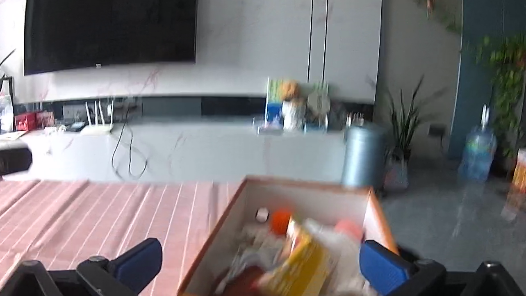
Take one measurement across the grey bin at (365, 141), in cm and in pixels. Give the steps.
Actual size: about 21.5 cm
Edges: (345, 154), (385, 157)
Size in the image = sqrt((385 - 345)^2 + (157 - 154)^2) = 40 px
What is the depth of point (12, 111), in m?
1.627
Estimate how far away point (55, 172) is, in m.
1.586
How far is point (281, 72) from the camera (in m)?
1.796
